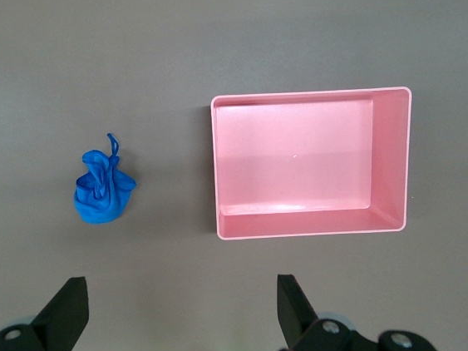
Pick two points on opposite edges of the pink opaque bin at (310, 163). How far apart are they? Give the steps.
Real size: about 33.3 cm
Edge pixels: (214, 168), (407, 158)
Size in pixels = sqrt((407 - 214)^2 + (168 - 158)^2) = 193 px
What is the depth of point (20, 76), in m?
0.594
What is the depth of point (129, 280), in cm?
65.8
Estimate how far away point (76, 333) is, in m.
0.135
